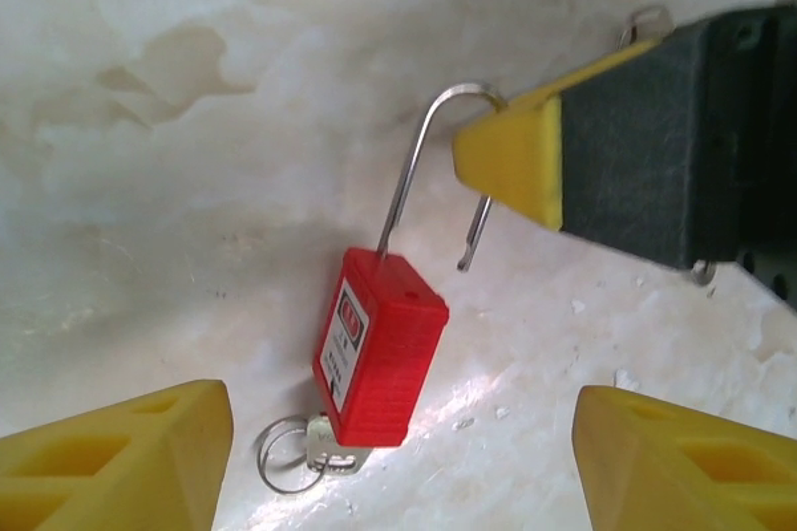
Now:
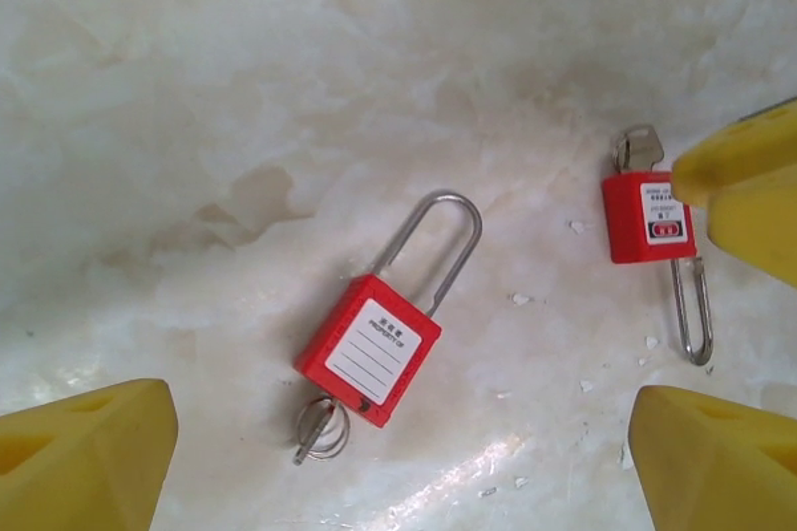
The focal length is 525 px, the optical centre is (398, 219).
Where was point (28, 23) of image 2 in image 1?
out of view
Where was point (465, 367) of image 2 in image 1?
[440, 281]
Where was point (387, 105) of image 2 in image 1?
out of view
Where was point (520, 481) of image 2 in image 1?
[500, 411]
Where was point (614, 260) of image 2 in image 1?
hidden
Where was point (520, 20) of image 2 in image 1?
out of view
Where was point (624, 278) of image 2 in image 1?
hidden
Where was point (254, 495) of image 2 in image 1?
hidden
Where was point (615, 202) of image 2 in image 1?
hidden
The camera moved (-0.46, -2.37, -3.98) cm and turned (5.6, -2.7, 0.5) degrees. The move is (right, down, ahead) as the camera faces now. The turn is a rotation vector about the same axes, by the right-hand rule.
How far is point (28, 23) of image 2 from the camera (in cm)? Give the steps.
Same point in image 1: out of view, so can't triangulate
Estimated depth ~ 19.1 cm
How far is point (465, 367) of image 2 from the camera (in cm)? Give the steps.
Same point in image 1: (440, 281)
Lens distortion: small
With the camera's turn undone = (440, 281) rotated by (-5.6, 2.7, -0.5) degrees = (467, 334)
Parallax in y = 334 - 367 = -33 px
Pixels from centre = 334 - 219 = 115 px
Depth = (focal length * move down - pixels from centre * move ahead) / parallax = (525 * (-2.37) - 115 * (-3.98)) / (-33) = (-1244.25 - (-457.7)) / (-33) = -786.55 / (-33) = 23.8 cm
